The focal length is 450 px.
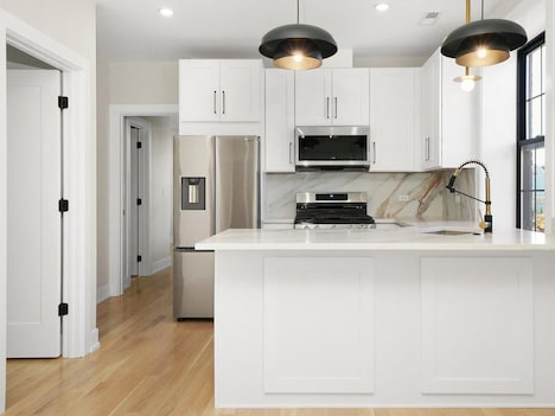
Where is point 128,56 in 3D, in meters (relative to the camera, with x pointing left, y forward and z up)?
(1.54, 4.74, 1.58)

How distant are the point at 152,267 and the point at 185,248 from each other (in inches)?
110

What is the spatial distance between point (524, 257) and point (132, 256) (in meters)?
4.98

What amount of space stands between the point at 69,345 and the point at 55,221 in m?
0.86

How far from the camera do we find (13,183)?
10.3 ft

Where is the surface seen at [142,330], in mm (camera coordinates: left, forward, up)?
(1116, 3812, -1019)

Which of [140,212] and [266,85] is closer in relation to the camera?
[266,85]

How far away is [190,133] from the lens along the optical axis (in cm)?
425

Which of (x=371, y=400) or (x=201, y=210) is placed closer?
(x=371, y=400)

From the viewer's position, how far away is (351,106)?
4208 mm

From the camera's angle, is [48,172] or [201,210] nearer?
[48,172]

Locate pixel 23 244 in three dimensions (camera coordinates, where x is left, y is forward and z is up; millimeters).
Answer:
(1716, 3145, -249)

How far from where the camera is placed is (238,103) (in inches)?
165

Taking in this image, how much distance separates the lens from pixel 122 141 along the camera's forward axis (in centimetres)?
509

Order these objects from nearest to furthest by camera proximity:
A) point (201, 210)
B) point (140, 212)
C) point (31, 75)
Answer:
point (31, 75)
point (201, 210)
point (140, 212)

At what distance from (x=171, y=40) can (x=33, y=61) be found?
1162 mm

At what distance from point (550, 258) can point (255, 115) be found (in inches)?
110

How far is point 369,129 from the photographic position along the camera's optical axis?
164 inches

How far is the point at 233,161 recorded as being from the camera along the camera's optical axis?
403 cm

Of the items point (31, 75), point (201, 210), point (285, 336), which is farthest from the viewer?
point (201, 210)

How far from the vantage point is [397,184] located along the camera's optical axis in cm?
459

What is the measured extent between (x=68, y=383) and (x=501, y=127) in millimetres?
3498

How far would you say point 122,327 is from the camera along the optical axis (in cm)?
390
